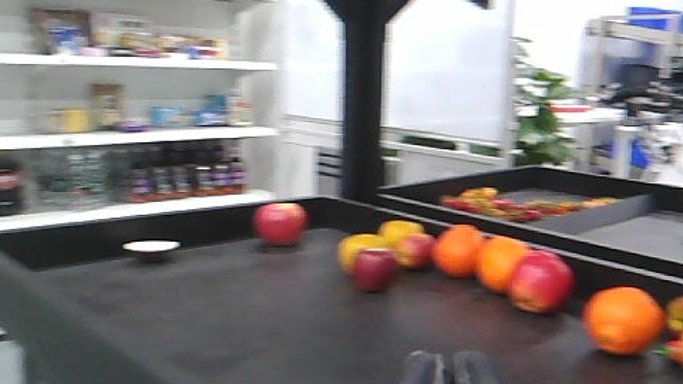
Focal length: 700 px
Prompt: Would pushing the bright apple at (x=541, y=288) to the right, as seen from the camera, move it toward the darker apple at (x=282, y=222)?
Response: no

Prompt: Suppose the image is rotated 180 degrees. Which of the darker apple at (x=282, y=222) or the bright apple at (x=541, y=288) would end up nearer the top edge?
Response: the bright apple

